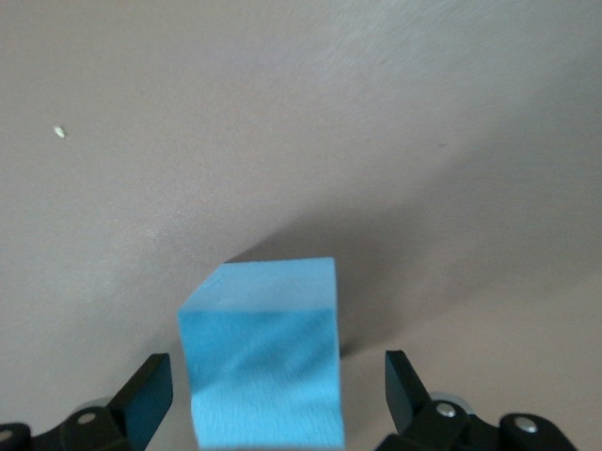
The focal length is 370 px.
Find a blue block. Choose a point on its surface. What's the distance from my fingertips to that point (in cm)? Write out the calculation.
Where the fingertips would meet: pixel (279, 359), depth ≈ 16.4 cm
Blue block: pixel (258, 324), depth ≈ 12.6 cm
Ahead = object depth - fingertip depth = 12.6 - 16.4 = -3.8 cm
Right of the fingertips ≈ -0.5 cm
Down from the fingertips ≈ -2.6 cm
Straight-line distance = √(ahead² + right² + down²) = √((-3.8)² + (-0.5)² + (-2.6)²) = 4.6 cm
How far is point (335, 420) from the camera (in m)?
0.129
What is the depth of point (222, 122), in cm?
17.2
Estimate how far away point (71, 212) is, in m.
0.187
